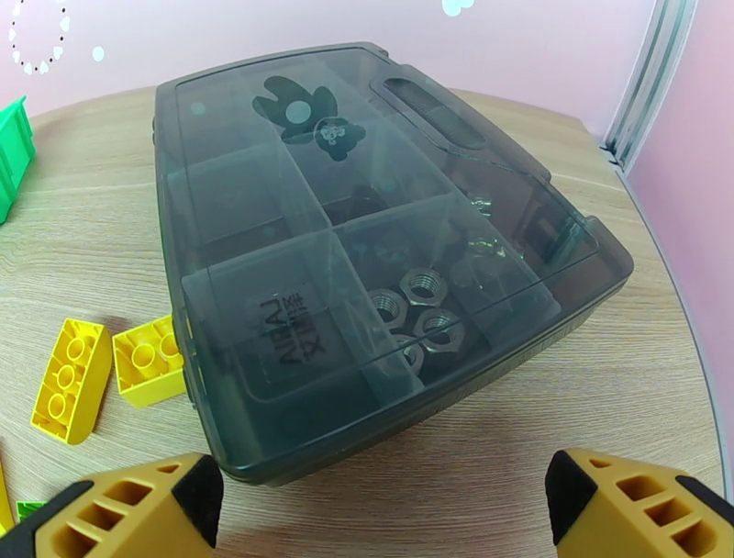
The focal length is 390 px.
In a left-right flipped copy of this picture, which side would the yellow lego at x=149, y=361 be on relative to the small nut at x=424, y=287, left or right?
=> right
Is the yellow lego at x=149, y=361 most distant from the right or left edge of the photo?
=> right
